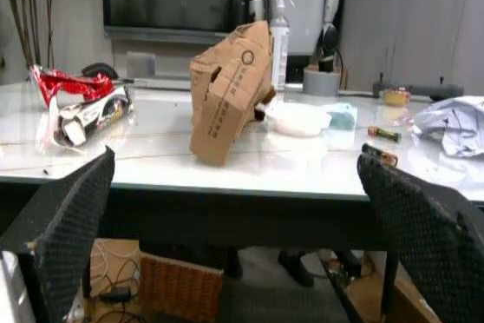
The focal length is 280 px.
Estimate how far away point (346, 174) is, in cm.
26.7
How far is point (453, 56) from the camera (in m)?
1.10
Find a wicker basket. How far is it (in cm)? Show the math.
Position in the image: (179, 288)
Endpoints: (140, 280), (218, 298)
Apparent size = √((218 - 140)² + (298 - 280)²) = 80 px
Actual size ≈ 29.0 cm
Depth = focal length × actual size / apparent size = 280 × 29.0 / 80 = 101.5 cm
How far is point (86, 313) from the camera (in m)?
1.19
